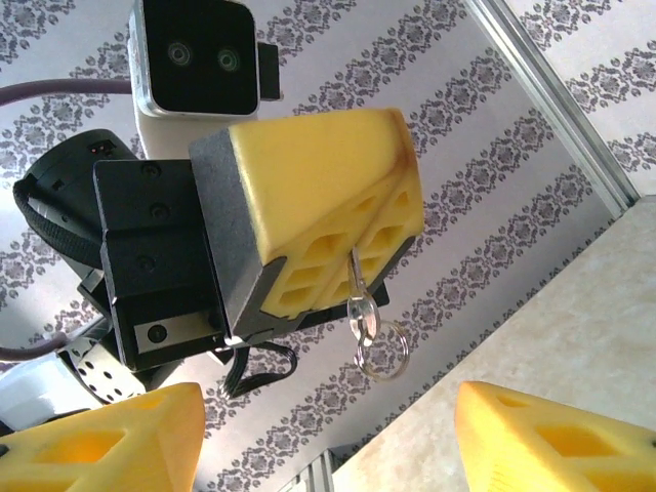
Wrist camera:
Distance (the spot at (567, 335), the spot at (176, 26)) (cm) = 60.4
the spot at (53, 375) camera range (cm) = 29.4
estimated 3D distance, the spot at (25, 221) to the spot at (85, 156) (cm) = 59.6
less depth (the spot at (46, 30) vs the spot at (191, 404)) = spot at (191, 404)
farther from camera (the spot at (85, 156) vs the spot at (176, 26)) = spot at (85, 156)
d(the spot at (53, 375), the spot at (191, 404)) (cm) = 27.8
